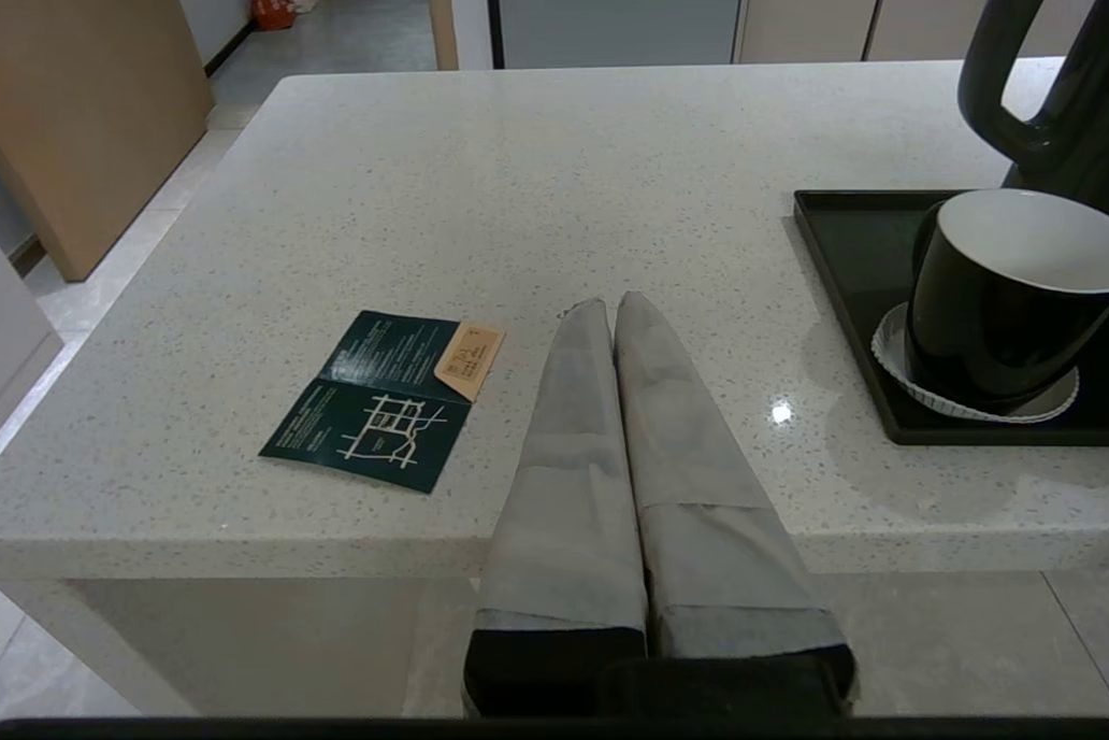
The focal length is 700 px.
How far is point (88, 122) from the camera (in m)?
1.71
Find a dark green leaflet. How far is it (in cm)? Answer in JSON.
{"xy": [379, 402], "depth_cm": 39.1}
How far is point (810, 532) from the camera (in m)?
0.33
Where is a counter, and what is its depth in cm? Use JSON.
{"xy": [557, 160], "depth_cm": 60.4}
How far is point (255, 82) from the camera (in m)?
2.66
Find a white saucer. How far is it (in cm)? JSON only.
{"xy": [1042, 402], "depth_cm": 36.3}
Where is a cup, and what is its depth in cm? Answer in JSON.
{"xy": [1013, 289], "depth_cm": 30.7}
